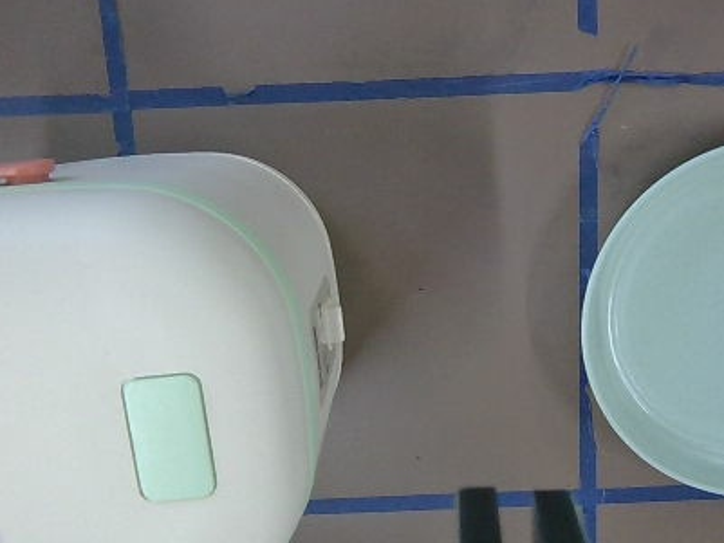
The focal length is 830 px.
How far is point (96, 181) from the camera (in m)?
0.29
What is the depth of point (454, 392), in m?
0.47
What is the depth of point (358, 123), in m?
0.44
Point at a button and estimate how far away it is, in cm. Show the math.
Pixel: (165, 403)
Edges: (132, 444), (209, 431)
Size in the image = √((209 - 132)² + (444 - 431)²) = 78 px
Actual size ≈ 2.6 cm
Distance from the camera = focal length × actual size / size in the image = 830 × 2.6 / 78 = 27.7 cm
